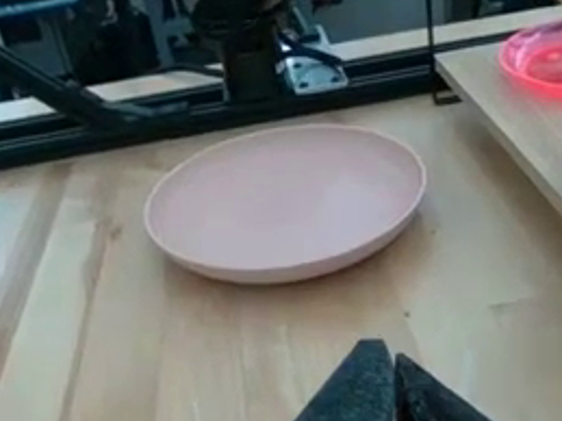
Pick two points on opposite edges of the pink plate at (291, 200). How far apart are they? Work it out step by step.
True size ≈ 18.7 cm
Edges: (146, 205), (417, 205)
Size in the image = 417 − 146 = 271 px
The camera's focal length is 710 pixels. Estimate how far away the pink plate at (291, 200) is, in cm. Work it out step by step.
Distance from the camera = focal length × true size / size in the image = 710 × 18.7 / 271 = 49.0 cm
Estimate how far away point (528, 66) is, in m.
0.525
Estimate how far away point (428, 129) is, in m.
0.582
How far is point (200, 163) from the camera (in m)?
0.537
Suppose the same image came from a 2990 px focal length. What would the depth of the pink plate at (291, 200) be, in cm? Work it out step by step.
Distance from the camera = focal length × true size / size in the image = 2990 × 18.7 / 271 = 206.3 cm
